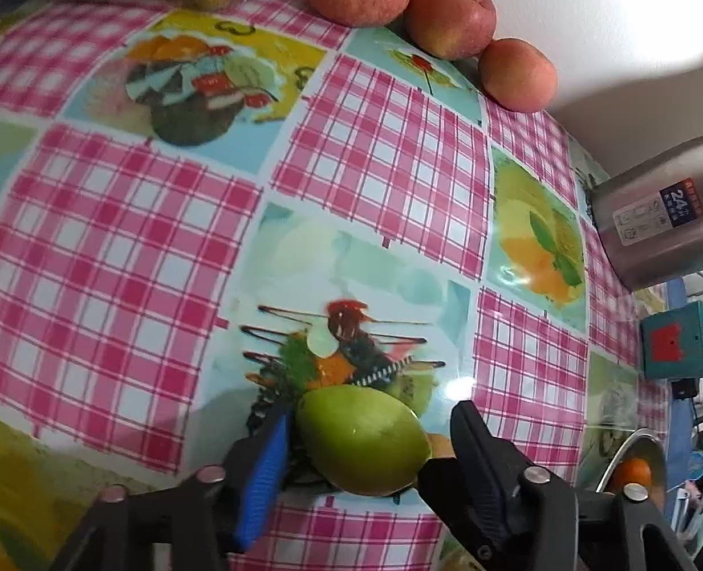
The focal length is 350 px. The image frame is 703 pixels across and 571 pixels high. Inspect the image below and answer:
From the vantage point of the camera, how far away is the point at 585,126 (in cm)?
31.0

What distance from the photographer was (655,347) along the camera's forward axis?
0.860 ft

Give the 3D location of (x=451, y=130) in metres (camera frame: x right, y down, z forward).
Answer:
(0.065, -0.106, 0.213)

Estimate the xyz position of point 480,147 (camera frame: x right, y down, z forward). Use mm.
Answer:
(90, -100, 223)

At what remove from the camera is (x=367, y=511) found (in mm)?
128

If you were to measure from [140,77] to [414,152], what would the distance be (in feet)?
0.52

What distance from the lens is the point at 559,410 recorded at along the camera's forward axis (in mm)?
191

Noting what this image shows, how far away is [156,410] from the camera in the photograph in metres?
0.11

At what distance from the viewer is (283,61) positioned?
173 mm

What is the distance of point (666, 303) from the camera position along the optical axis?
0.35m

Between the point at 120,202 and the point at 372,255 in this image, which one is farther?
the point at 372,255

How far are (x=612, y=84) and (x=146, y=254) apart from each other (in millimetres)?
427

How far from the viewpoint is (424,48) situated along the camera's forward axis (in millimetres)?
237

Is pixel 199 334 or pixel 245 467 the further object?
pixel 199 334

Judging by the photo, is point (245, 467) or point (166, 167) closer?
point (245, 467)

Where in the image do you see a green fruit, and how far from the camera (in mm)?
(365,441), 104 mm

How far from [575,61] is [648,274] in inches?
9.10

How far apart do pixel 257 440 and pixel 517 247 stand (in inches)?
7.61
